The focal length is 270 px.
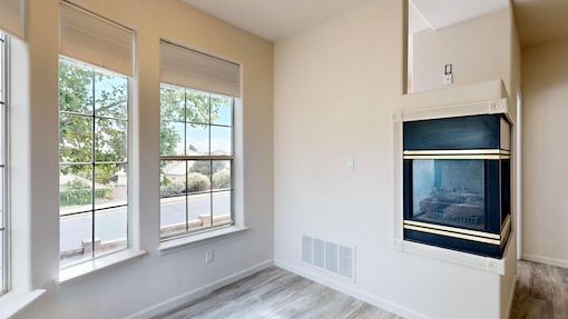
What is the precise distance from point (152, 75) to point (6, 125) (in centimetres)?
107

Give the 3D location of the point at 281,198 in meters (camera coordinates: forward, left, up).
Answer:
(3.50, 0.05, -0.50)

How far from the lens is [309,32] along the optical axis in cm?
318

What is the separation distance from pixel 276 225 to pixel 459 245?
199 cm

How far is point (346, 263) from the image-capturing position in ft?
9.46

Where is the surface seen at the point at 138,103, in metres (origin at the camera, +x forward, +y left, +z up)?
(2.23, 1.24, 0.47)

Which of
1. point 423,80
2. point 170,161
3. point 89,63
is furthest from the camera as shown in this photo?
point 423,80

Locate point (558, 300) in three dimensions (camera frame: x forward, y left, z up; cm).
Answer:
(287, -268, -139)

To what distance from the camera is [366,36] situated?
2.70m

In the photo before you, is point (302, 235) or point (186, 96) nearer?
point (186, 96)

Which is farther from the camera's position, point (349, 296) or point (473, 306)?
point (349, 296)

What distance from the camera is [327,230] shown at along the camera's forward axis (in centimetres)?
305

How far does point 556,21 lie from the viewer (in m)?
3.16

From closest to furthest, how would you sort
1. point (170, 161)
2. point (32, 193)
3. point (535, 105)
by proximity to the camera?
1. point (32, 193)
2. point (170, 161)
3. point (535, 105)

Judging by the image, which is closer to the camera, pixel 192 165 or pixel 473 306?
pixel 473 306

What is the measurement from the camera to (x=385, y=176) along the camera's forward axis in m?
2.59

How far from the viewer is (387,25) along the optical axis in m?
2.56

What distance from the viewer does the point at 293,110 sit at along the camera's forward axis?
3.35m

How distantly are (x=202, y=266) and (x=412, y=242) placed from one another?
1.98 meters

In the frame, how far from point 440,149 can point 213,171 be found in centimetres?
216

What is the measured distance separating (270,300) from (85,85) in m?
2.49

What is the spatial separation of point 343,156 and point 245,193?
1194mm

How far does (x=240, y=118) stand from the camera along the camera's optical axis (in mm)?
3141
